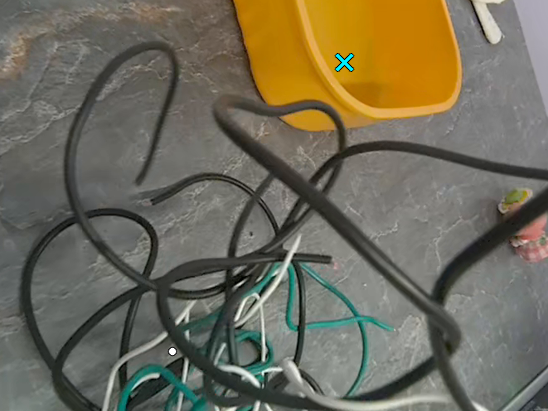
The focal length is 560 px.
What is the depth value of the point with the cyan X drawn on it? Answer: 410 millimeters.
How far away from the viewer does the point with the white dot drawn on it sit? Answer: 281 millimeters.
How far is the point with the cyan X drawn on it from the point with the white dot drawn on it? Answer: 234 millimeters.
